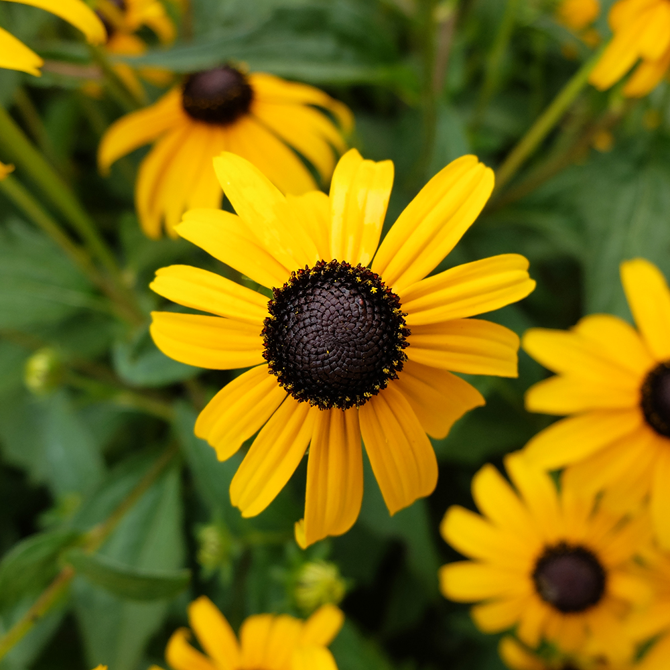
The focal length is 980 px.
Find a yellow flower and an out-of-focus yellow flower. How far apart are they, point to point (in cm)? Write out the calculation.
Yellow flower: pixel (339, 331), depth ≈ 12.3 cm
Out-of-focus yellow flower: pixel (218, 130), depth ≈ 17.7 cm
Difference in the image plane ≈ 4.2 cm
Depth difference = 17.7 − 12.3 = 5.4 cm
Straight-line distance = √(difference in the image plane² + depth difference²) = √(4.2² + 5.4²) = 6.8 cm
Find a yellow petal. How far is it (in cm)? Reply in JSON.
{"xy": [333, 476], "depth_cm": 12.4}
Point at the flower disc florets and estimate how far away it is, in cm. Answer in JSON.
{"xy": [334, 334], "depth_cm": 12.3}
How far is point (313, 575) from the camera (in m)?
0.159
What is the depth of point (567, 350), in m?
0.166
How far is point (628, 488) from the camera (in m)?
0.162
